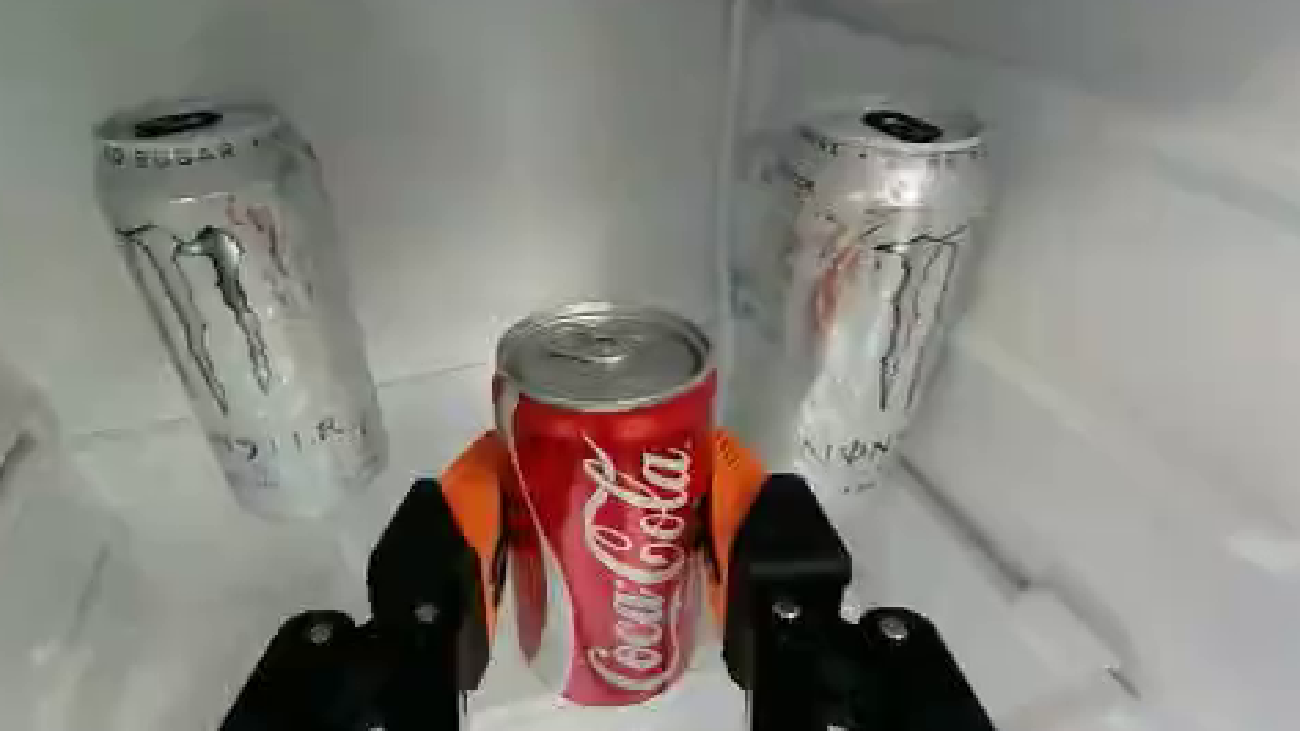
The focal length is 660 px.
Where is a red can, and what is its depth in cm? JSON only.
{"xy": [603, 383], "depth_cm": 15.5}
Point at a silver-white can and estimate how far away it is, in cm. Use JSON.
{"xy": [210, 185], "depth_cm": 19.2}
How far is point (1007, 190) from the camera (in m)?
0.21
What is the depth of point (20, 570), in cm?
28.5
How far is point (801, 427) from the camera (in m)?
0.24
